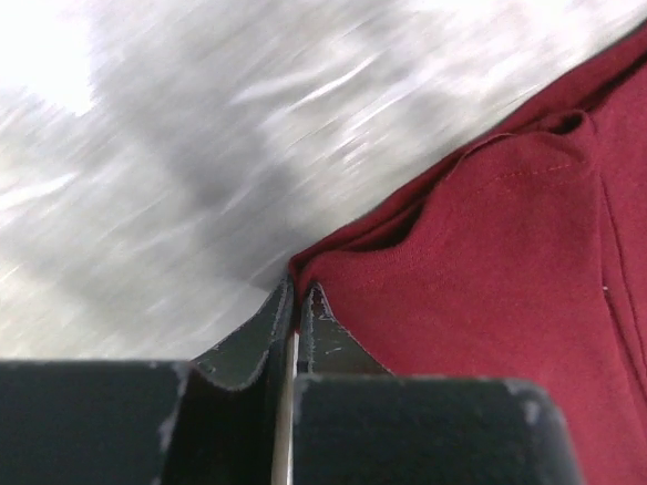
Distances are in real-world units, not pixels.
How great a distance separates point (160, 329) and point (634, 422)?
25.2cm

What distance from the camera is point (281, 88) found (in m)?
0.118

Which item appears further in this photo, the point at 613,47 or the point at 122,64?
the point at 613,47

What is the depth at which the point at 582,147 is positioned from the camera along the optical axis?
14.8 centimetres

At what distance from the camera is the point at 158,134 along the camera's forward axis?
4.50 inches

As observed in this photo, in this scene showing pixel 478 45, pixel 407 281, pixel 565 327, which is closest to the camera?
pixel 478 45

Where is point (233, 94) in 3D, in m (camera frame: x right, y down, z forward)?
(-0.024, -0.039, 0.115)

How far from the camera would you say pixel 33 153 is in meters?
0.107

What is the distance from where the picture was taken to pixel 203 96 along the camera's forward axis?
0.113 m

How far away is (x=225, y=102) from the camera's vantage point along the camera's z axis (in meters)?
0.115

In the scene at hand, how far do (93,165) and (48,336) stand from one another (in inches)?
2.40

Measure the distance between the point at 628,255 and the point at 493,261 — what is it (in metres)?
0.065

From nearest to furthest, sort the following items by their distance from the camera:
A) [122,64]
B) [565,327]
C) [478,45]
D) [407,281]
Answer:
1. [122,64]
2. [478,45]
3. [407,281]
4. [565,327]

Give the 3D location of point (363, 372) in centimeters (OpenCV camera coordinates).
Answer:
(0.7, 2.3, 7.7)

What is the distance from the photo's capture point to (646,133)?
0.515 ft

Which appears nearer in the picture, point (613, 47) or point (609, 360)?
point (613, 47)

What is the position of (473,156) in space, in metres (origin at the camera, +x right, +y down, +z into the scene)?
(0.050, -0.029, 0.146)

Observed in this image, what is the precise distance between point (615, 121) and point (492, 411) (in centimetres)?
15.8

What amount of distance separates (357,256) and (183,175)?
6.3cm

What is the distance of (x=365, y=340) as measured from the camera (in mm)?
168

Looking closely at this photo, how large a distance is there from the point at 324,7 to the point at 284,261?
0.078 metres

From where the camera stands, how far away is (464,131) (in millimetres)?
142

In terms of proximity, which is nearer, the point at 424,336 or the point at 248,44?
the point at 248,44
